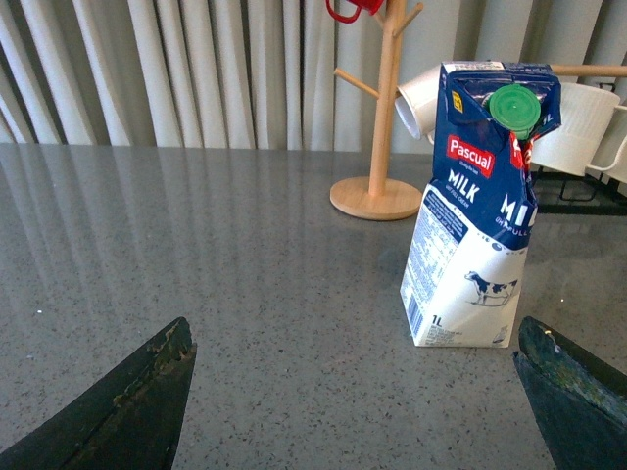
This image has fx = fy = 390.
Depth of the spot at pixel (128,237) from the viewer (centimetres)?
Approx. 43.9 cm.
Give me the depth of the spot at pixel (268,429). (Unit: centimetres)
Approx. 23.8 cm.
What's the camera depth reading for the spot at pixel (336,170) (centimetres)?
Approx. 65.7 cm.
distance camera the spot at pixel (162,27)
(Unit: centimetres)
Approx. 63.7 cm.
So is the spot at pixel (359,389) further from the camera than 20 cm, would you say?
Yes.
